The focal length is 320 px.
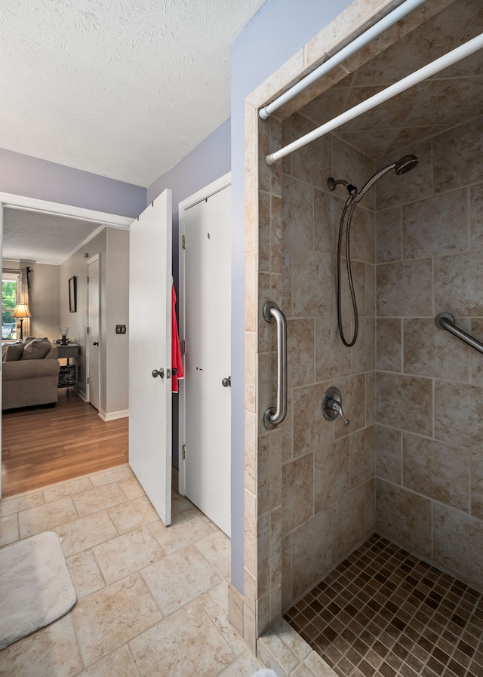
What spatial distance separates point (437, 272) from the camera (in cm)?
157

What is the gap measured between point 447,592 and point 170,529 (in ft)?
4.77

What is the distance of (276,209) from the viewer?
119 centimetres

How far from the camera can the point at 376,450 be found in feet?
6.03

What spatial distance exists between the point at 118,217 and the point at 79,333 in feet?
11.5

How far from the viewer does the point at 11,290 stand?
7180 mm

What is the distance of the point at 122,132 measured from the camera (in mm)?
1995

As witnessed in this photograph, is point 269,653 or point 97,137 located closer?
point 269,653

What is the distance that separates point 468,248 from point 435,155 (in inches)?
19.7

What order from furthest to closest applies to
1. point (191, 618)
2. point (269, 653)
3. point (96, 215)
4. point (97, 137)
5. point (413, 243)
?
point (96, 215) > point (97, 137) > point (413, 243) > point (191, 618) > point (269, 653)

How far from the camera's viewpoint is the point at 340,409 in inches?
56.5

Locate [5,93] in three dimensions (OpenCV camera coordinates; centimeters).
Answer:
(-122, -127, 165)

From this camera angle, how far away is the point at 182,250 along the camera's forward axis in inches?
88.0

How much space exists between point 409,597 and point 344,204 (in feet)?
5.98

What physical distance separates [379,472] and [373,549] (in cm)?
39

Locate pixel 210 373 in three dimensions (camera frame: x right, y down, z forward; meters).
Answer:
(-0.20, 0.22, 2.01)

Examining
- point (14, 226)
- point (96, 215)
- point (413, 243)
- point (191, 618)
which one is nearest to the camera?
point (191, 618)

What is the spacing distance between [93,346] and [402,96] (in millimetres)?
4523

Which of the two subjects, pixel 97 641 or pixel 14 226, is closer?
pixel 97 641

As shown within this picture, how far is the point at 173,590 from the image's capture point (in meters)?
1.51

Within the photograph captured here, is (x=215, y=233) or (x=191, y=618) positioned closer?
(x=191, y=618)

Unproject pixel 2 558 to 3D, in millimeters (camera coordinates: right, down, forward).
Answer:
(-1276, 1173, 1706)

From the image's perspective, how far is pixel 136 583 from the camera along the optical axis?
1.55 metres
